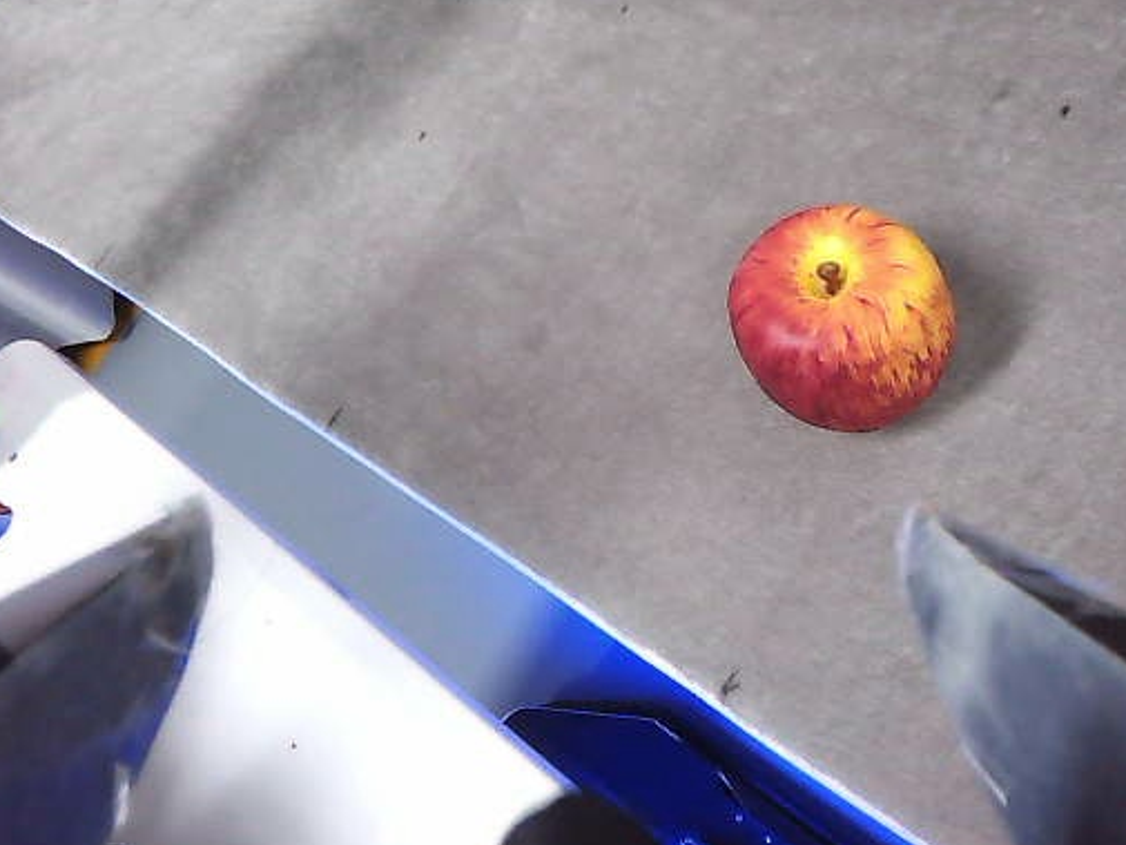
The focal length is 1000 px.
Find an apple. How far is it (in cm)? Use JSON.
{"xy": [841, 313], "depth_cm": 31.0}
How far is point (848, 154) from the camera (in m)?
0.412
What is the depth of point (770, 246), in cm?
33.4
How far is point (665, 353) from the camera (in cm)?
40.6
